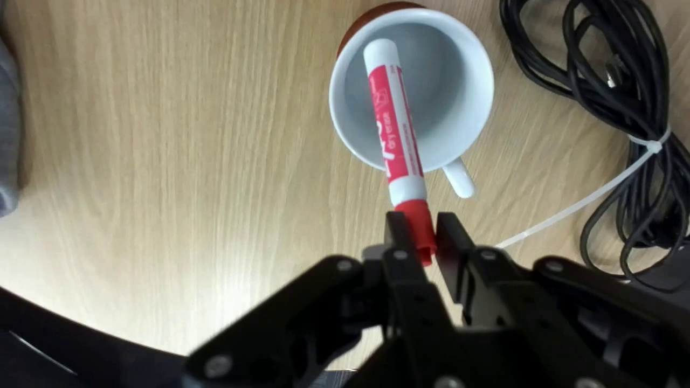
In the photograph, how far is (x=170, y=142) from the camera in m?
0.340

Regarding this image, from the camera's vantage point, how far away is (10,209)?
349 mm

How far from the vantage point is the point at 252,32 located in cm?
29.6

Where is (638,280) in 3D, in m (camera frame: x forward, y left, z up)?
(0.371, -0.272, -0.080)

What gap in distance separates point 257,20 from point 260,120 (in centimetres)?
7.7

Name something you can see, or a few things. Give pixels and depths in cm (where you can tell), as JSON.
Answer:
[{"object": "marker", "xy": [398, 129], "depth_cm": 18.7}, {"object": "red cap", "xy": [414, 214], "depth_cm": 16.9}, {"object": "black cable", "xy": [643, 102]}, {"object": "thin white tie", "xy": [593, 198]}]

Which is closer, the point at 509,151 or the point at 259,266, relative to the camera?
the point at 509,151

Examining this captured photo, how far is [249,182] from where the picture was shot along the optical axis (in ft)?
1.171

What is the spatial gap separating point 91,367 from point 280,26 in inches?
38.25

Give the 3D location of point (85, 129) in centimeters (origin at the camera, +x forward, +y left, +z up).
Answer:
(33.6, 22.3, 5.6)

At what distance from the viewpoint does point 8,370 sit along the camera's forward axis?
85.7 cm

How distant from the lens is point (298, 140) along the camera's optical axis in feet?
1.103

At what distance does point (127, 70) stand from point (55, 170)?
0.410 ft

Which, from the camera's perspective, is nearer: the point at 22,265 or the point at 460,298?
the point at 460,298

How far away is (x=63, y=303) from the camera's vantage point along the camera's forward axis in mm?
433

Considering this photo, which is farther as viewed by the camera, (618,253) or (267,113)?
(618,253)

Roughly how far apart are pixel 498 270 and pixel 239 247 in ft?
1.028

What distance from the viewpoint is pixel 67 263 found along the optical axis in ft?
1.331
